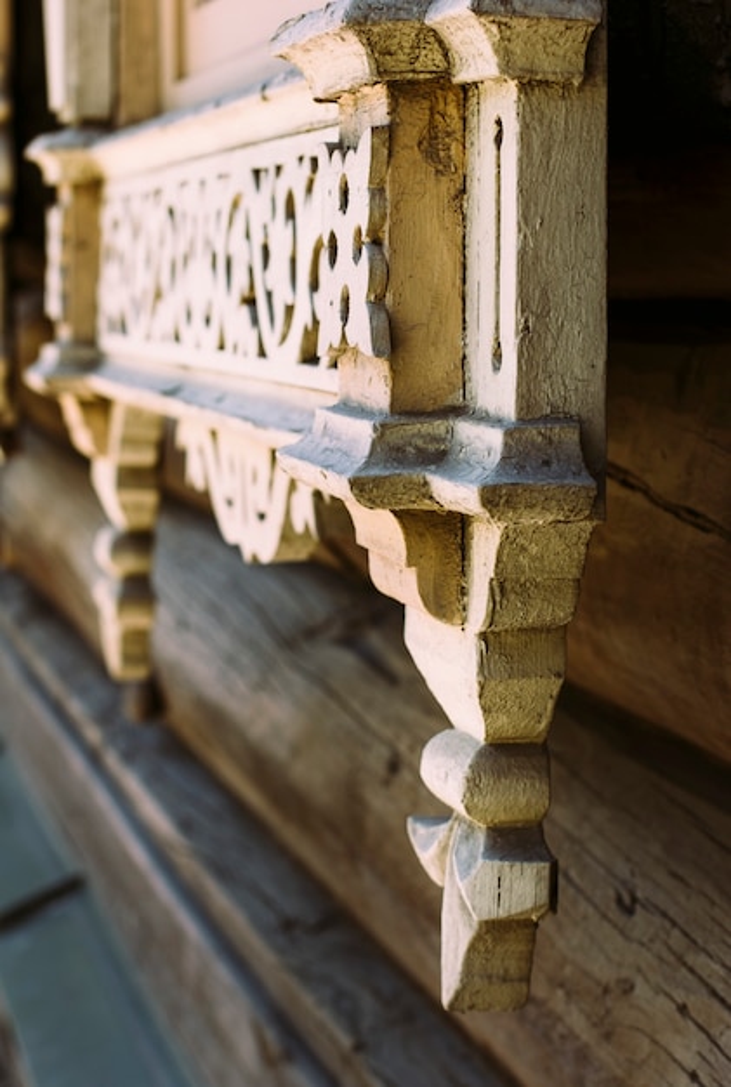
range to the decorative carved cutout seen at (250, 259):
137 inches
